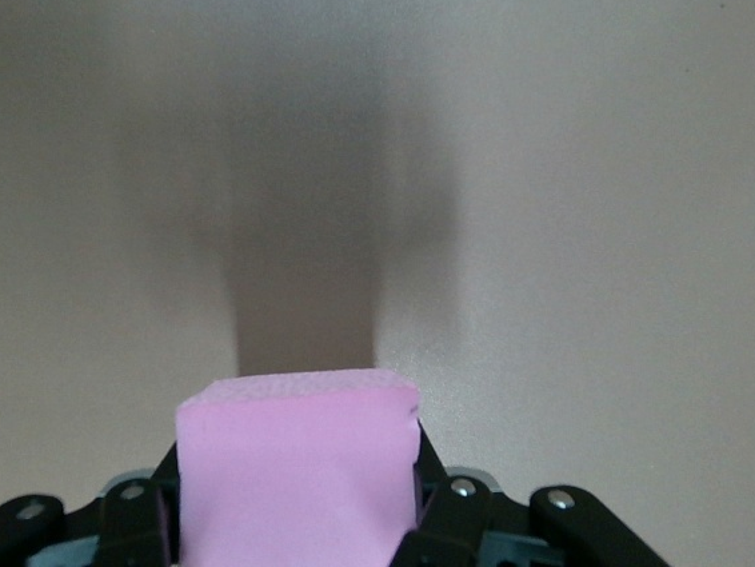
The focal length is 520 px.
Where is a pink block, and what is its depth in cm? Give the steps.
Location: (298, 476)
Edge pixels: (180, 468), (411, 468)
Apparent size = 411 - 180 = 231 px
Actual size ≈ 5.4 cm
Distance = focal length * actual size / apparent size = 520 * 5.4 / 231 = 12.2 cm
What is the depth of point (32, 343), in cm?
23.4
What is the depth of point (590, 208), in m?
0.222
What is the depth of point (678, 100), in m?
0.218
